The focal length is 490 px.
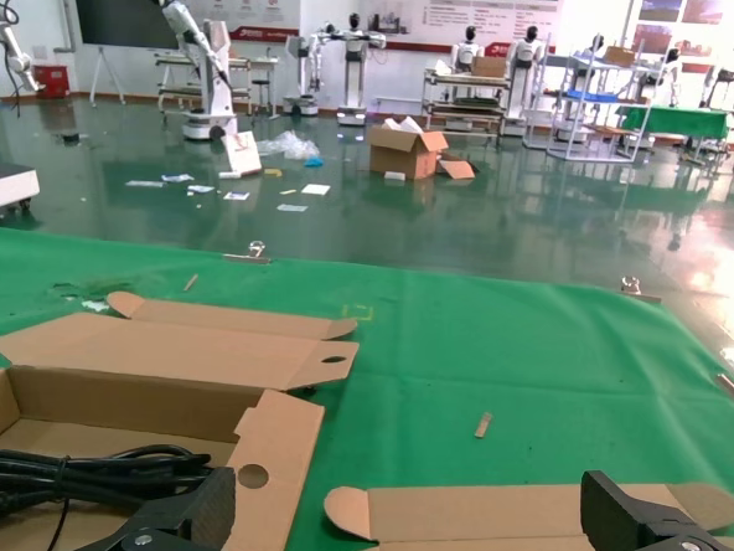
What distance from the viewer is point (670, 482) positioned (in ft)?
1.302

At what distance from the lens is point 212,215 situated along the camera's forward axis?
3.170m

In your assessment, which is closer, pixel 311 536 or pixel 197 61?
pixel 311 536

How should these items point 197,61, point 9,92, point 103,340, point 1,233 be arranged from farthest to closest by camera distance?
point 9,92
point 197,61
point 1,233
point 103,340

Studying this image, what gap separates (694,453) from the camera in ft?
1.406

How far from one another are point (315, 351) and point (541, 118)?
574.3 centimetres

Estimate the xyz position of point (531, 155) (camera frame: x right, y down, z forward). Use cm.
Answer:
(173.5, -126.5, 507.0)

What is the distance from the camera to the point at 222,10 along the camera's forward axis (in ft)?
17.874

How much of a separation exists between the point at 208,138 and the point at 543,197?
3195 mm

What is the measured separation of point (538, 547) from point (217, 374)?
0.283 m

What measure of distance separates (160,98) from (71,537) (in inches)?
247.28

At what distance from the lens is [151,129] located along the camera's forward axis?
5.013m

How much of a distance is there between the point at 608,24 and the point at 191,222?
4.893 m

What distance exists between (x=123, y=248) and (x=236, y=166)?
128.21 inches

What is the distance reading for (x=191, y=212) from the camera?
3.185 meters

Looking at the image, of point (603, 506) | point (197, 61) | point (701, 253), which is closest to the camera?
point (603, 506)

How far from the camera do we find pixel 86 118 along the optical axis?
5201mm

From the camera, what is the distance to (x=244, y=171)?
12.848ft

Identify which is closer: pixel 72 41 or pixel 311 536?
pixel 311 536

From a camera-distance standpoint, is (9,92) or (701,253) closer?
(701,253)

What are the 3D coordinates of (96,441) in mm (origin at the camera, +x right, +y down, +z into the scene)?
(-222, 136, 401)

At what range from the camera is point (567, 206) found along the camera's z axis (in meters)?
3.695

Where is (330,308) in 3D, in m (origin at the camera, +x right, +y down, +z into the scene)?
(-0.048, 0.043, 0.644)
